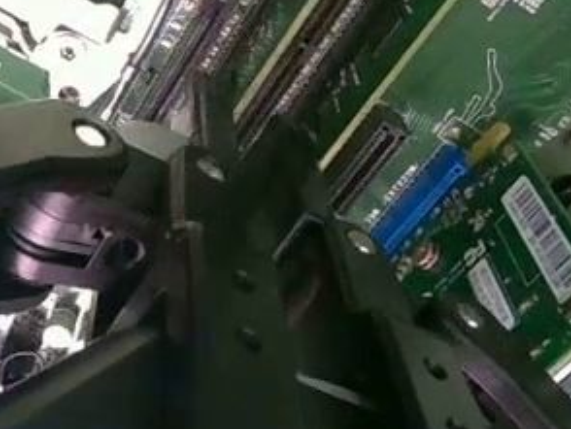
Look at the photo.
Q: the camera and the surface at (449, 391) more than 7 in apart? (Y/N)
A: N
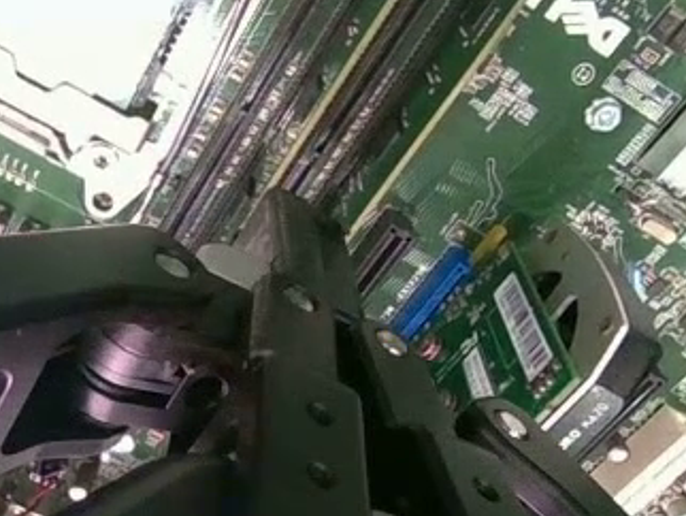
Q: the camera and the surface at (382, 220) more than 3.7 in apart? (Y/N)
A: Y
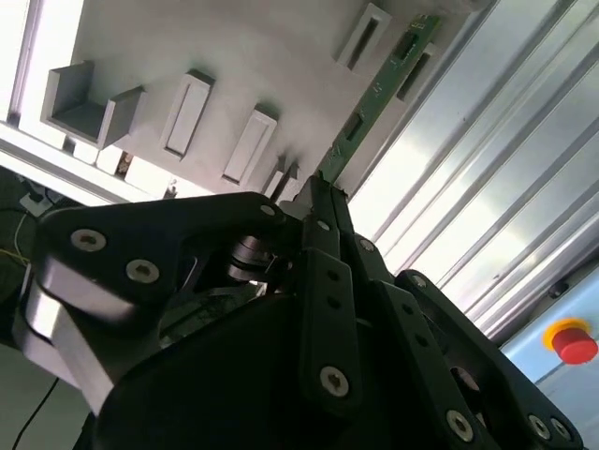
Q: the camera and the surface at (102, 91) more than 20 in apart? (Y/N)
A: N
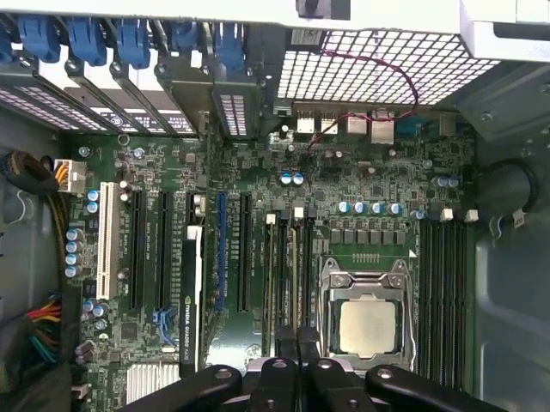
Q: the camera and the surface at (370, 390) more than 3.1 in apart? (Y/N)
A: Y
